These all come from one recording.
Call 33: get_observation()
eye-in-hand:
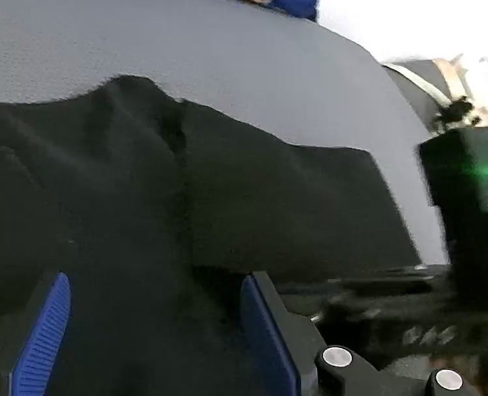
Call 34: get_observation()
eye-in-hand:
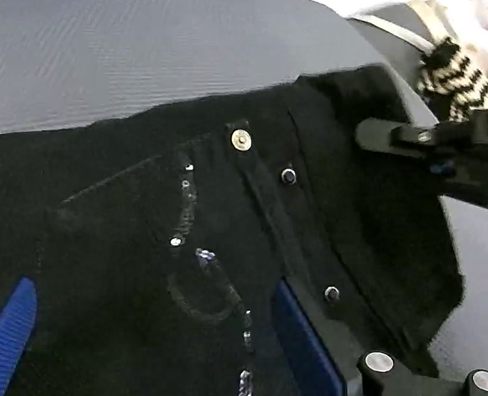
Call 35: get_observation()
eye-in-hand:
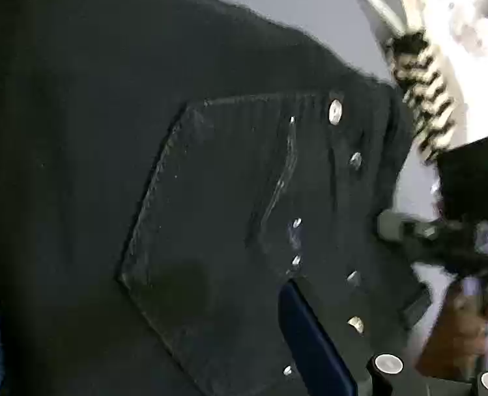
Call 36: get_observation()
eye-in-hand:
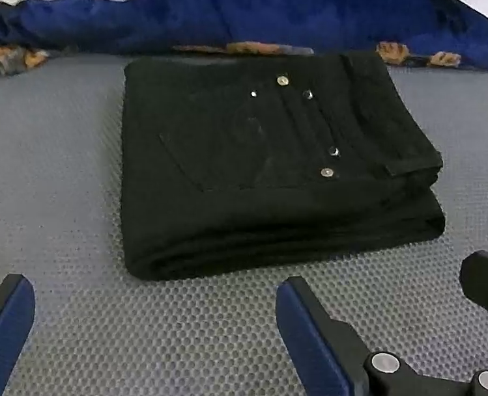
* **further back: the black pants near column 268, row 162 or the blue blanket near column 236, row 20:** The blue blanket.
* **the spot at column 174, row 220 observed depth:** 26.5cm.
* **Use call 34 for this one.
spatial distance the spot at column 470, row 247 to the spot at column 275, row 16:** 38.6cm.
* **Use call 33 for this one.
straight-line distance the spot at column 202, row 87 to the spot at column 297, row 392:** 31.2cm.
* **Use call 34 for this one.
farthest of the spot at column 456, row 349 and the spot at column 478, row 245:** The spot at column 478, row 245.
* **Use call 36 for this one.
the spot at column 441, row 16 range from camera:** 47.3cm.
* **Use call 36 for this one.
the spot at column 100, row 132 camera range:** 36.8cm.
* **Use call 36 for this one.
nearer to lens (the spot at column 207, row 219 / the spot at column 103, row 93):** The spot at column 207, row 219.
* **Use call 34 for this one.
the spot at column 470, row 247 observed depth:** 40.3cm.
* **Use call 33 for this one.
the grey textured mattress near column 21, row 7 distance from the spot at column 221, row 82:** 19.8cm.
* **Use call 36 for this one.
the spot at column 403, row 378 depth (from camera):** 7.8cm.
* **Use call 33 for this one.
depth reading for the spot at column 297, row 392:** 7.5cm.
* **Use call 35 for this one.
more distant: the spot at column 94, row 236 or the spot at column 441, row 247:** The spot at column 441, row 247.
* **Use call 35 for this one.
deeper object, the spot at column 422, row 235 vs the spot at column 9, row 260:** The spot at column 422, row 235.
